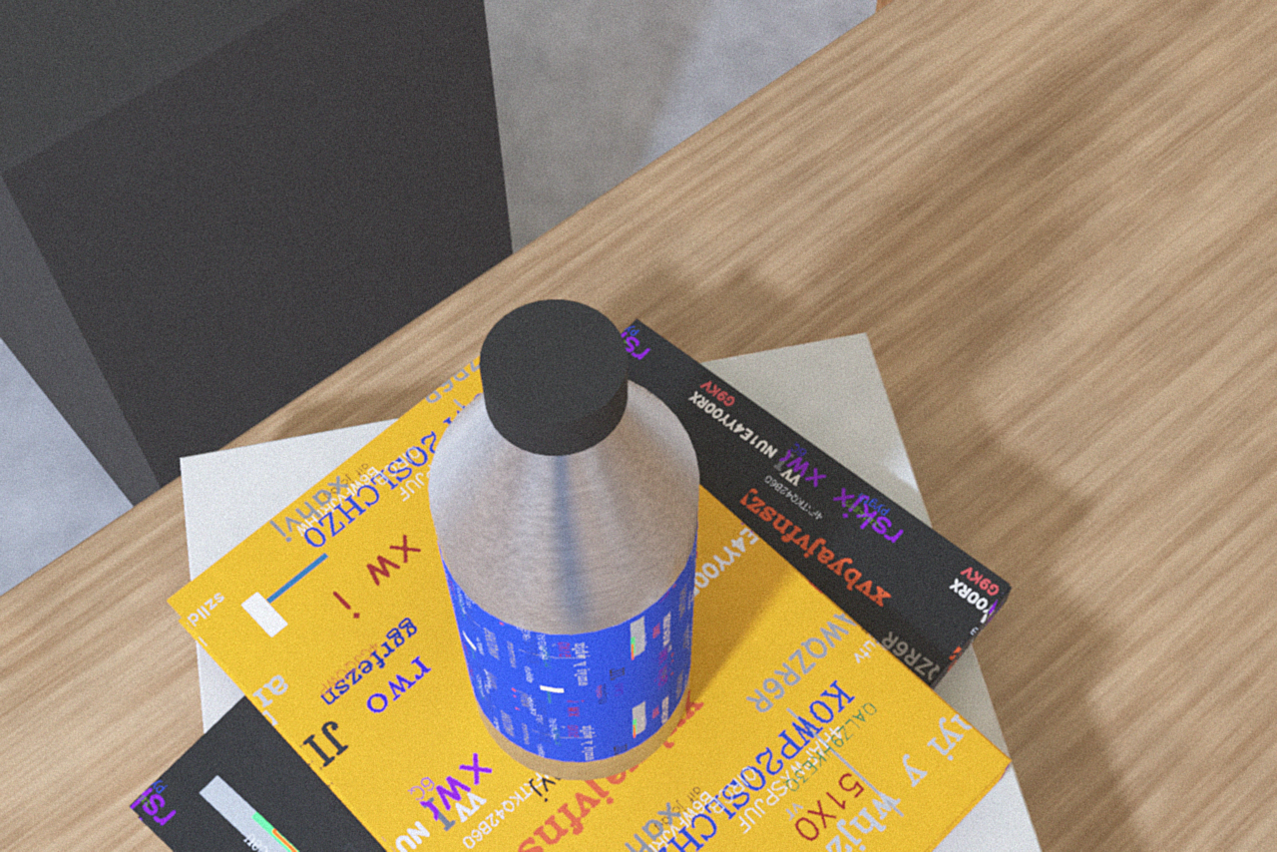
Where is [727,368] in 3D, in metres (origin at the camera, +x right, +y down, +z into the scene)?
(0.030, -0.019, 0.572)

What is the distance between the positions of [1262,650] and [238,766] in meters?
0.335

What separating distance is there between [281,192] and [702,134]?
0.498m

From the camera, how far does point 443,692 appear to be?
0.485 metres

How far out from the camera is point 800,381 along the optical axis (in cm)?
56.9

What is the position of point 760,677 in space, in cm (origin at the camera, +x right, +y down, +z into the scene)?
(3.5, 7.2, 48.7)

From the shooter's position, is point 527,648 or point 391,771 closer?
point 527,648

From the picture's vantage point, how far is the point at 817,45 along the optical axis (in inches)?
72.53

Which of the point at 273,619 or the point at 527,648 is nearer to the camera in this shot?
the point at 527,648

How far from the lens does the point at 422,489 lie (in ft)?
1.703

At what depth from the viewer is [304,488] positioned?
550 millimetres

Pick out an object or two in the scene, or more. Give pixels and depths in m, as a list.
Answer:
- book (425, 758): 0.475 m

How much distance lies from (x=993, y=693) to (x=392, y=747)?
206mm

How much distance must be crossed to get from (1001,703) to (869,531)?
85 mm

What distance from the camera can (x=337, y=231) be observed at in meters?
1.184

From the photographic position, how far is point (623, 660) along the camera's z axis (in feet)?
1.336

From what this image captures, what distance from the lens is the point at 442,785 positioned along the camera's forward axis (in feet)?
1.547

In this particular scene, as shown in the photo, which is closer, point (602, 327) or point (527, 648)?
point (602, 327)
